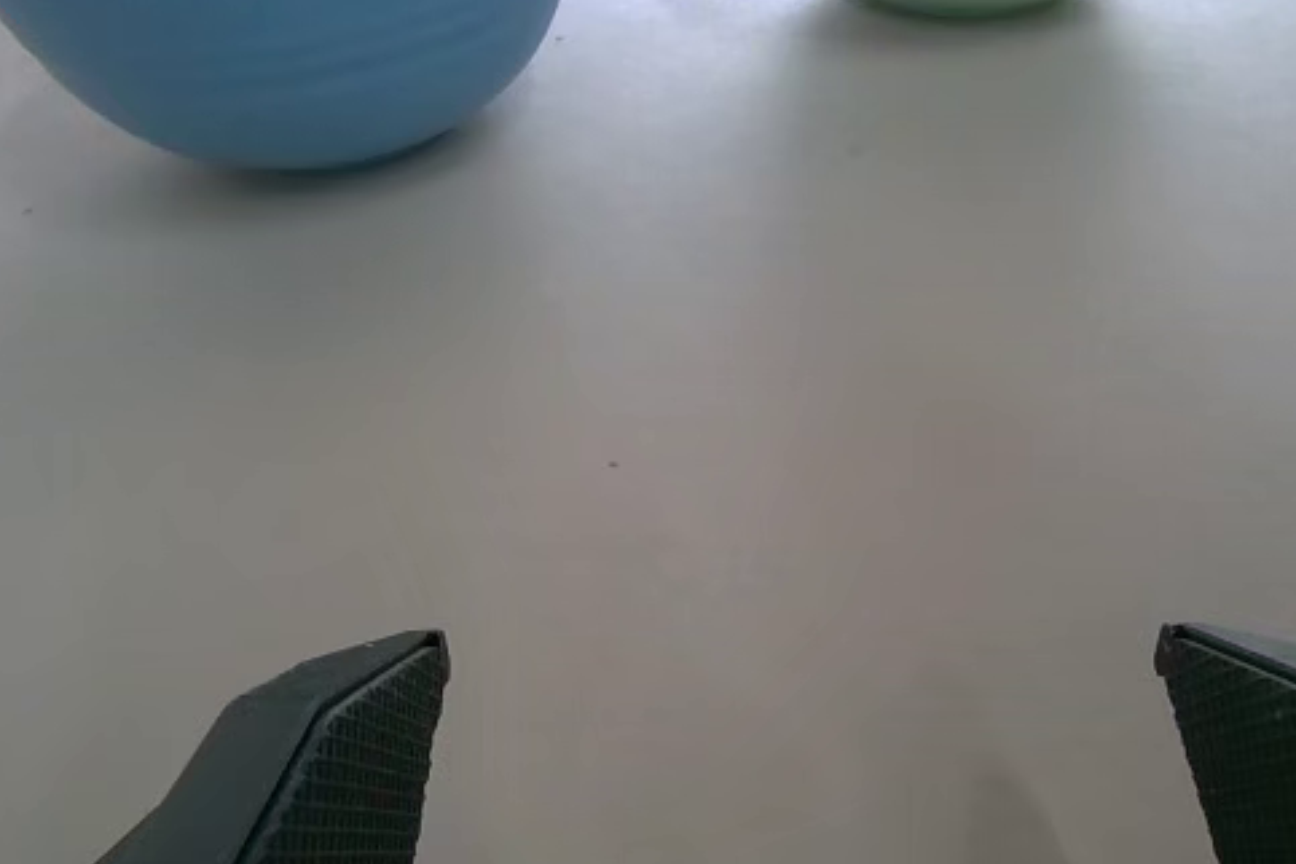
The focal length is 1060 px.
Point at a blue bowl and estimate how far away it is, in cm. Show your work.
Position in the image: (269, 38)
Endpoints: (25, 46), (537, 46)
Size in the image = 537 - 25 = 512 px
Actual size ≈ 9.7 cm
Distance = focal length × actual size / size in the image = 1060 × 9.7 / 512 = 20.1 cm
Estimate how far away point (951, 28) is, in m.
0.268
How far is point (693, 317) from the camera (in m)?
0.188
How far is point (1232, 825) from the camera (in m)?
0.090
